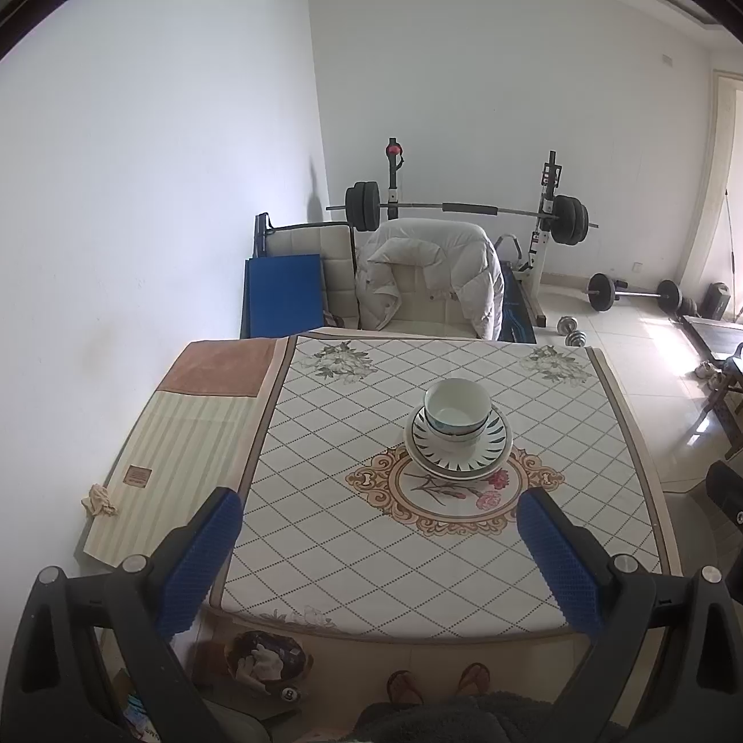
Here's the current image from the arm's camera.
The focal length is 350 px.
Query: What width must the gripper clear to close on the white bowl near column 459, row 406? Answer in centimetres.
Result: 11.1 cm
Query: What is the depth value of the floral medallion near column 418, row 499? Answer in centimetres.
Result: 58.6 cm
